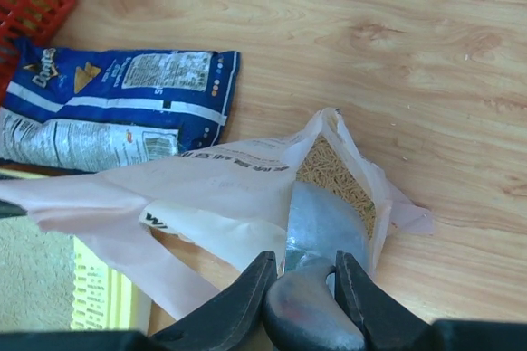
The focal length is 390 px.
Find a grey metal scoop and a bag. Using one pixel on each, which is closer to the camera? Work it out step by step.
Grey metal scoop: pixel (313, 332), depth ~ 8.3 cm
Bag: pixel (110, 109), depth ~ 42.8 cm
Compare the depths: 8.3 < 42.8
Answer: grey metal scoop
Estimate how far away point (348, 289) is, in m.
0.10
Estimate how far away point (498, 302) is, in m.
0.40
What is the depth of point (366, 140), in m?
0.43
